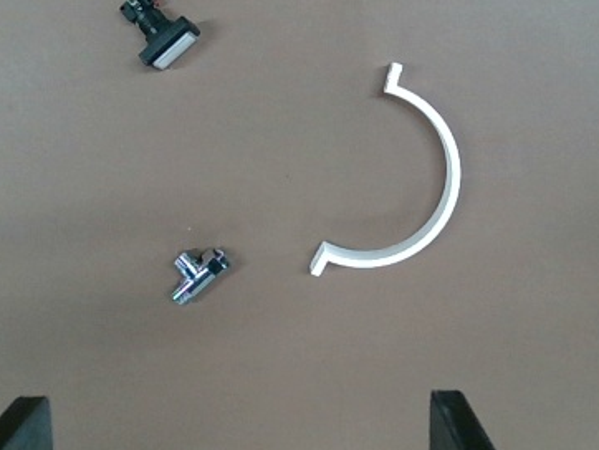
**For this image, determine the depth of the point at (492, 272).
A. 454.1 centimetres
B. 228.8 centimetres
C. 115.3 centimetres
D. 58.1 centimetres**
D

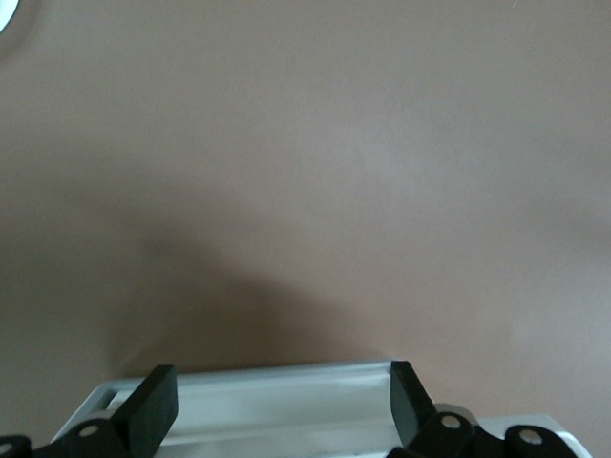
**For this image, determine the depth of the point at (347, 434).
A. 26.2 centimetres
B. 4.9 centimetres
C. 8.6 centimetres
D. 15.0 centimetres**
A

